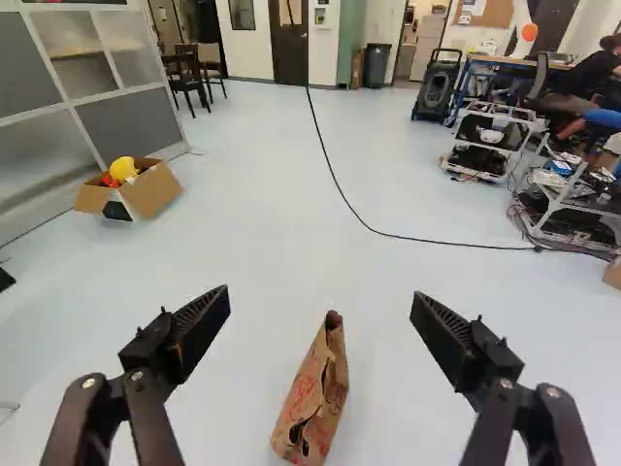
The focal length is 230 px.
Input: Estimate the distance from the camera to the spot at pixel (231,289).
Output: 1.23 m
Input: Estimate the distance from the camera to the spot at pixel (410,117).
Output: 3.95 m
Input: Estimate the distance from the camera to the spot at pixel (475,79).
Output: 3.32 m
Input: Estimate the distance from the camera to the spot at pixel (570,60).
Output: 3.46 m
